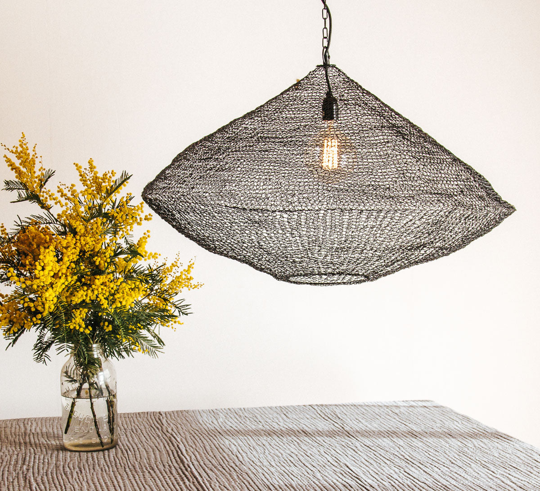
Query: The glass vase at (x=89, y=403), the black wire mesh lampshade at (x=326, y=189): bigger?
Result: the black wire mesh lampshade
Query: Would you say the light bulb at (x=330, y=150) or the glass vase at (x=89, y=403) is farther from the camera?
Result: the glass vase
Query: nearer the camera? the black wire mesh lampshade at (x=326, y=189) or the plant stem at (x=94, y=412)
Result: the black wire mesh lampshade
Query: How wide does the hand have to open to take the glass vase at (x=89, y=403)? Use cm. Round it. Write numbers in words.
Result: ten centimetres
